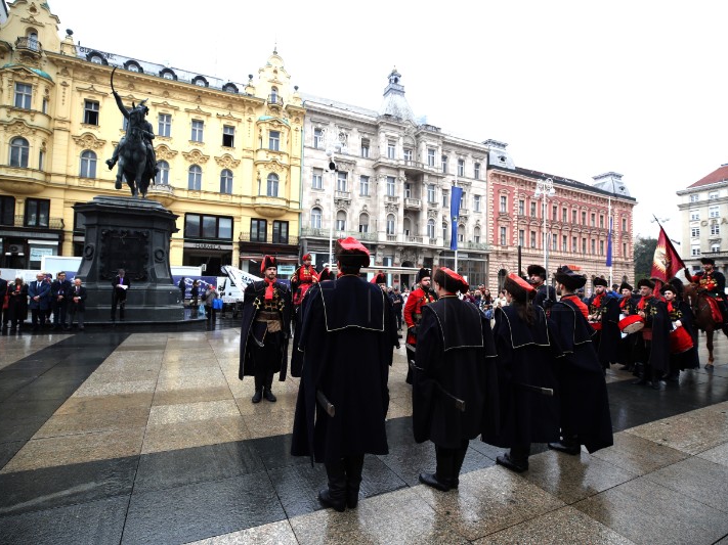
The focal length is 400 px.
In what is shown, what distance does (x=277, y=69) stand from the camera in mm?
36340

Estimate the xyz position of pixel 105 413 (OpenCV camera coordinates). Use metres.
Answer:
(-3.08, 1.68, 4.75)

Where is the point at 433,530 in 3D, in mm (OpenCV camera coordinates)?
(471, 1744, 2690)

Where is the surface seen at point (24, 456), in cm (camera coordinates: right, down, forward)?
(-306, 166, 359)

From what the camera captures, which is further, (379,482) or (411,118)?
(411,118)

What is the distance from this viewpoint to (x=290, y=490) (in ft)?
10.3

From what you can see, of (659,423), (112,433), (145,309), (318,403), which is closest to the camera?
(318,403)

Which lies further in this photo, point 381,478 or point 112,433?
point 112,433

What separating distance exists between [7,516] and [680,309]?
33.4 feet

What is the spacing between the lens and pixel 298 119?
36529 mm

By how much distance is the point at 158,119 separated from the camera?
1254 inches

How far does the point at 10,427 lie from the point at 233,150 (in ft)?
109

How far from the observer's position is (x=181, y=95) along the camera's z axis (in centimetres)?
3273

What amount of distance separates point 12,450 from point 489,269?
1791 inches

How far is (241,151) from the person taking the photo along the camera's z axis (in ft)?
113

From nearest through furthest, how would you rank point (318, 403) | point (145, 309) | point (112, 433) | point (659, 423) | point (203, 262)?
point (318, 403) < point (112, 433) < point (659, 423) < point (145, 309) < point (203, 262)

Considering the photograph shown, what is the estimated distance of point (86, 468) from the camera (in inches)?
133

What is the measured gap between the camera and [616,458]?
393 centimetres

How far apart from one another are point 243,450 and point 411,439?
5.70ft

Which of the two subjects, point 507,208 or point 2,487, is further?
point 507,208

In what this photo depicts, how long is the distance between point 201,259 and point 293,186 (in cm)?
1022

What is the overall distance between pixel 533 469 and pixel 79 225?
33558 mm

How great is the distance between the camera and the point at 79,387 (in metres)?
5.85
